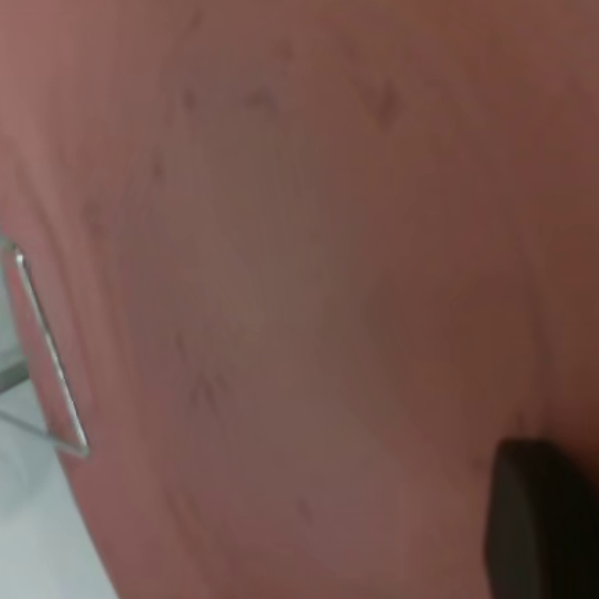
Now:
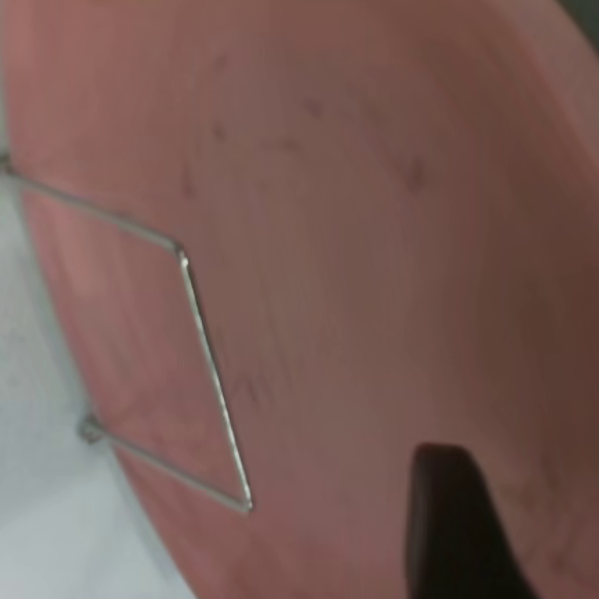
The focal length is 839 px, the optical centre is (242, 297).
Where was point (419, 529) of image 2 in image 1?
on the gripper
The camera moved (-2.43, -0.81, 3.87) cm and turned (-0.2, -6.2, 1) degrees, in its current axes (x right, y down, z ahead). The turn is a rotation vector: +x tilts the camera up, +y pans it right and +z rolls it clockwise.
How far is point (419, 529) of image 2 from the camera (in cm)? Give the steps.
Match in image 1: it moves with the camera, so can't triangulate
Depth ≈ 10.9 cm
